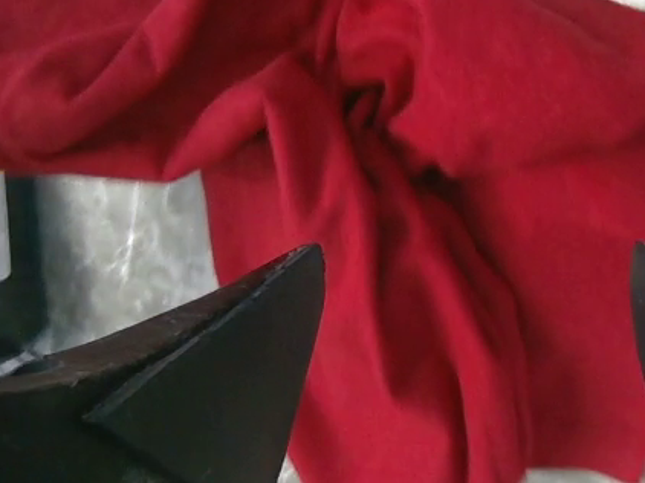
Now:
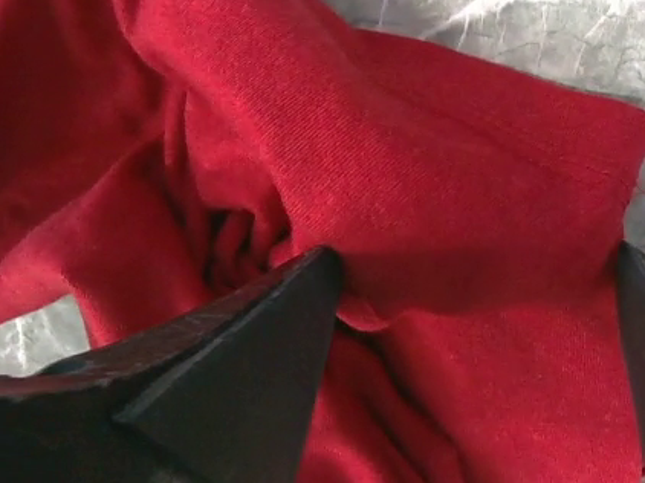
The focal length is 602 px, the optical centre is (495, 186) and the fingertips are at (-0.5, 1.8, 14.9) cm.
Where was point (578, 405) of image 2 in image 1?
[623, 264]
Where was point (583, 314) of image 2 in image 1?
[634, 179]
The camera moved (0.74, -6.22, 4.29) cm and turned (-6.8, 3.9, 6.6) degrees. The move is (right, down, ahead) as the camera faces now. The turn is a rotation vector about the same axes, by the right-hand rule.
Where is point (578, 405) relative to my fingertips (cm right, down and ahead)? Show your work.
In image 1: (623, 264)
Lens distortion: small
Corrected for the turn = (623, 264) rotated by (6.8, -3.9, -6.6) degrees = (584, 179)
Shift in y = 179 − 405 = -226 px
Pixels from centre = 179 − 186 = -7 px
Depth = (focal length × move down − pixels from centre × move ahead) / shift = (602 × (-6.22) − (-7) × 4.29) / (-226) = (-3744.44 − (-30.03)) / (-226) = -3714.41 / (-226) = 16.4 cm
Right of the camera = (x − centre x) × depth / focal length = (578 − 495) × 16.4 / 602 = 2.3 cm
Down from the camera = (y − centre y) × depth / focal length = (405 − 186) × 16.4 / 602 = 6.0 cm
From the fingertips = (right, down, depth) − fingertips = (2.3, 6.0, 16.4) − (-0.5, 1.8, 14.9) = (2.8, 4.2, 1.5) cm
Between the fingers? no
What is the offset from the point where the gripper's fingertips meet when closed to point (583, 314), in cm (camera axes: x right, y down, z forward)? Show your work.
In image 1: (634, 179)
Lens distortion: small
Corrected for the turn = (634, 179) rotated by (6.8, -3.9, -6.6) degrees = (587, 94)
Shift in y = 94 − 314 = -220 px
Pixels from centre = 94 − 186 = -92 px
Depth = (focal length × move down − pixels from centre × move ahead) / shift = (602 × (-6.22) − (-92) × 4.29) / (-220) = (-3744.44 − (-394.68)) / (-220) = -3349.76 / (-220) = 15.2 cm
Right of the camera = (x − centre x) × depth / focal length = (583 − 495) × 15.2 / 602 = 2.2 cm
Down from the camera = (y − centre y) × depth / focal length = (314 − 186) × 15.2 / 602 = 3.2 cm
From the fingertips = (right, down, depth) − fingertips = (2.2, 3.2, 15.2) − (-0.5, 1.8, 14.9) = (2.7, 1.4, 0.3) cm
Between the fingers? maybe
